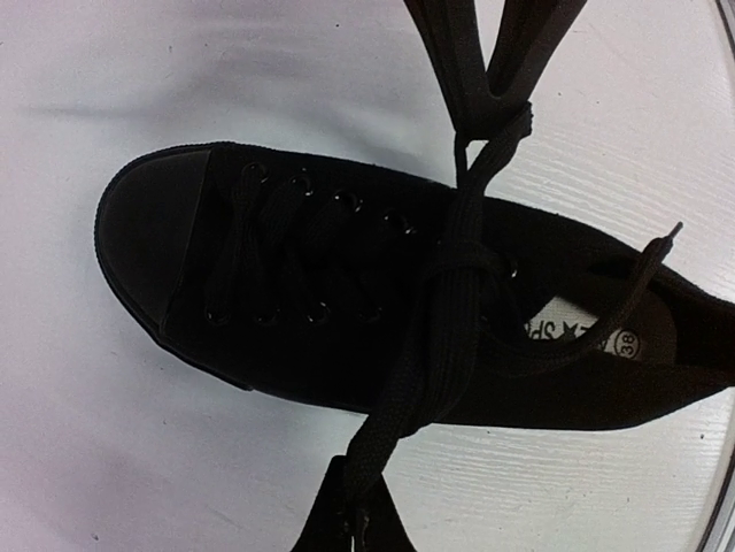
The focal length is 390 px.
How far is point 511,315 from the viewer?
0.324 ft

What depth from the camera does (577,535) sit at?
0.134 meters

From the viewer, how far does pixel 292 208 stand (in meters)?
0.115

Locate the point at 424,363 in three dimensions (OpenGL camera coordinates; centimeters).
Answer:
(1.6, -2.3, -9.0)

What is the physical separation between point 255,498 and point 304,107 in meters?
0.179

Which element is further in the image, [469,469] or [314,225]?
[469,469]

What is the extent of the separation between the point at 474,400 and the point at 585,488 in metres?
0.091

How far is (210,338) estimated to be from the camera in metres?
0.124

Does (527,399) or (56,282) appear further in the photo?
(56,282)

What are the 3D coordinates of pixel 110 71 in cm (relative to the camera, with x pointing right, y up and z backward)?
(-15.3, 12.2, -18.8)

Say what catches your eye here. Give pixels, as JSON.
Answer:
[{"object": "lace", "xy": [447, 309]}]

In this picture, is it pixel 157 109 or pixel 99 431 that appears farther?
pixel 157 109

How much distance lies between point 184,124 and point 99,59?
103 millimetres

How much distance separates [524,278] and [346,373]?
0.062 m

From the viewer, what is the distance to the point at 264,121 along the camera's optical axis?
0.174m

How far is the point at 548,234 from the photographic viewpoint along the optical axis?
0.101 m

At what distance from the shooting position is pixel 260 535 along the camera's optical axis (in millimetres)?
144

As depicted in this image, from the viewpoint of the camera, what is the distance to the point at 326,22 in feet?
0.597
